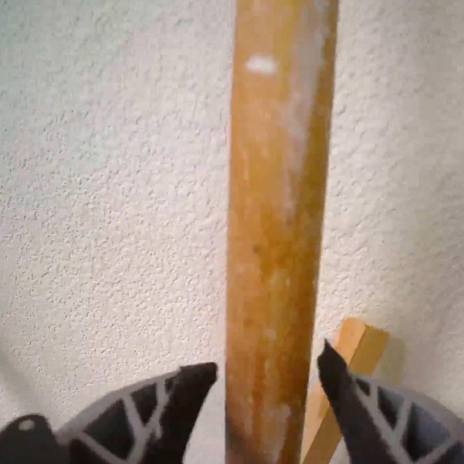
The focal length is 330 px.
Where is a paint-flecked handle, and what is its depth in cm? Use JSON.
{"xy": [272, 230], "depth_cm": 7.7}
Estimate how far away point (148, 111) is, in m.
0.155
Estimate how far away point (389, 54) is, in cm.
13.0
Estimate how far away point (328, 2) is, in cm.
6.4
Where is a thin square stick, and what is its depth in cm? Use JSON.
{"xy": [359, 344], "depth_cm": 17.4}
